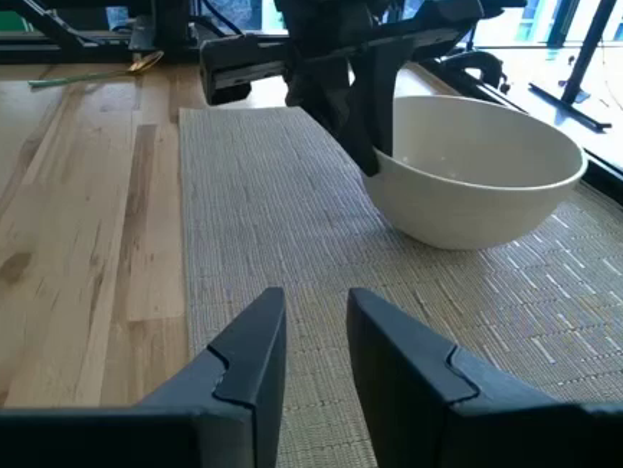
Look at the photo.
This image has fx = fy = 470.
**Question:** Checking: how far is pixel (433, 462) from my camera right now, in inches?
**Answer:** 2.5

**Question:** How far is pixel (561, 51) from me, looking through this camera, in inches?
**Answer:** 171.2

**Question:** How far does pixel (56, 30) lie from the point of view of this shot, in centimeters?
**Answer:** 60.7

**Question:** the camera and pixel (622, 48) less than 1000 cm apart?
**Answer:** yes

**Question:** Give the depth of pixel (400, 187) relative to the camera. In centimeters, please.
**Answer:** 29.3

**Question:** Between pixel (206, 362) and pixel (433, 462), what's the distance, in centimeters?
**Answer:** 3.4

